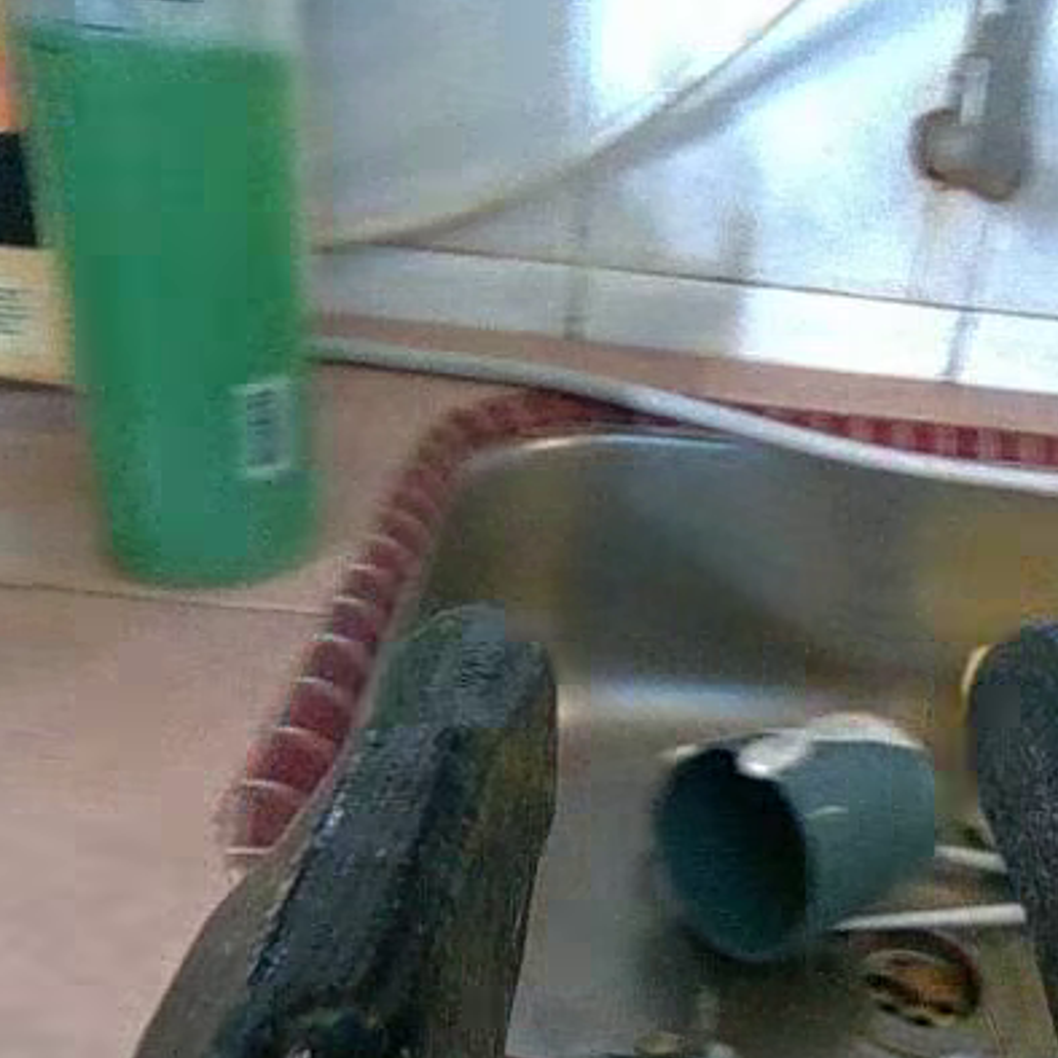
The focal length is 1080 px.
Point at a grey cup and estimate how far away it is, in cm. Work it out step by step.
Pixel: (798, 828)
Edge pixels: (665, 869), (932, 808)
Size in pixels = √((932 - 665)² + (869 - 808)²) = 274 px
Actual size ≈ 10.8 cm
Distance from the camera = focal length × actual size / size in pixels = 1080 × 10.8 / 274 = 42.6 cm
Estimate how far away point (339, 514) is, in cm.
34.9
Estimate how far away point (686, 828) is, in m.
0.42
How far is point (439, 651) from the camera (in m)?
0.10
